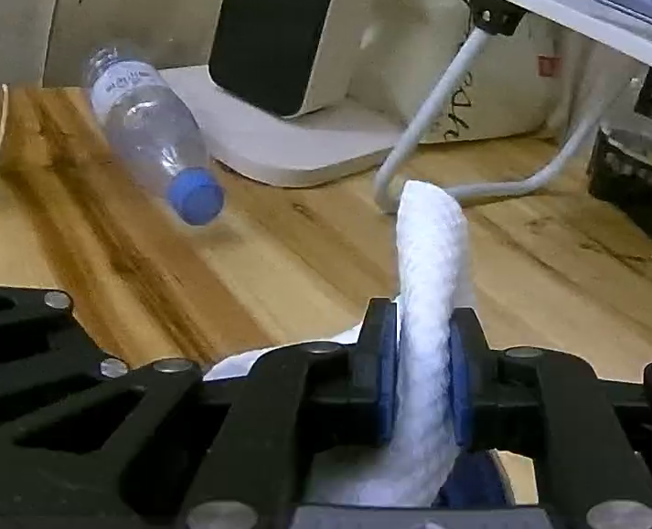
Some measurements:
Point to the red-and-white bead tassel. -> I can't find the red-and-white bead tassel in this picture.
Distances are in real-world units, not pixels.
Between the spot at pixel (409, 406) and the spot at pixel (512, 264), what's the distance? Round it. Reply in plain English. -> The straight-line distance between the spot at pixel (409, 406) and the spot at pixel (512, 264) is 0.41 meters.
Find the distance between the spot at pixel (350, 60) and the camera. Round it. Reply in plain English. -> The estimated depth of the spot at pixel (350, 60) from the camera is 0.59 meters.
Please compare the wooden table at (252, 267) and the spot at pixel (602, 434) and say which is nearer to the camera. Reply in plain English. -> In the comparison between the wooden table at (252, 267) and the spot at pixel (602, 434), the closer to the camera is the spot at pixel (602, 434).
